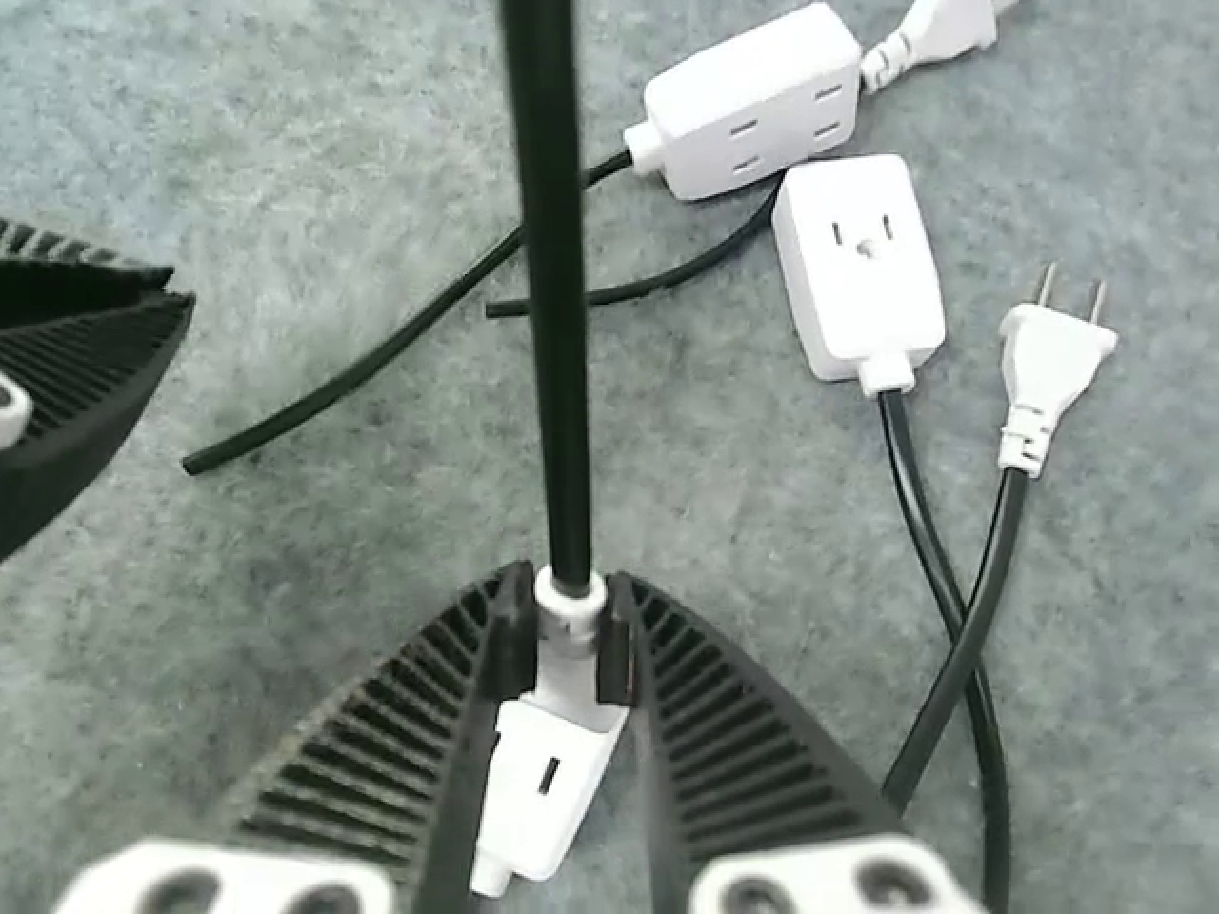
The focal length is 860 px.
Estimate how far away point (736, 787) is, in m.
0.087
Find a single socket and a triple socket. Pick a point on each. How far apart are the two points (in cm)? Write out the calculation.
Single socket: pixel (863, 258), depth ≈ 20.3 cm
Triple socket: pixel (745, 124), depth ≈ 20.4 cm
Offset in the image plane ≈ 4.2 cm
Depth offset = 20.4 - 20.3 = 0.1 cm
Distance = sqrt(offset in the image plane^2 + depth offset^2) = sqrt(4.2^2 + 0.1^2) = 4.2 cm
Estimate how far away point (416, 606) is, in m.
0.201
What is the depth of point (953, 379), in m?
0.219
